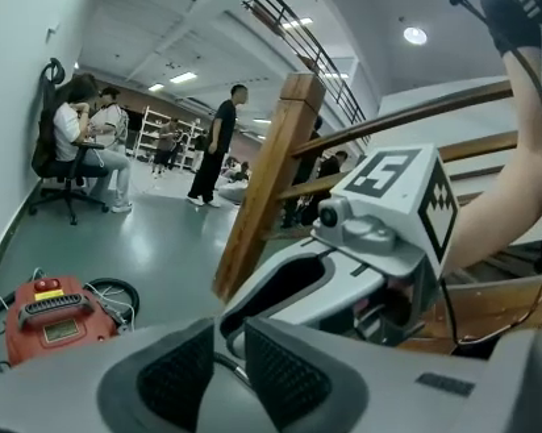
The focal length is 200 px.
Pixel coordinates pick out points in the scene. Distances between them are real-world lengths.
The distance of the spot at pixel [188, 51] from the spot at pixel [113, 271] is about 403.5cm.
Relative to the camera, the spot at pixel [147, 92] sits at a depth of 421.1cm.
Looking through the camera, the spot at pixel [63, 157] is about 88.9cm away.
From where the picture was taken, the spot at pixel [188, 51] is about 289.9cm away.
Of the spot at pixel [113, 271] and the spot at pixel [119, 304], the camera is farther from the spot at pixel [113, 271].
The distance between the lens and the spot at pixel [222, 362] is 71.0cm.
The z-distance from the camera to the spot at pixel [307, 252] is 17.0cm.
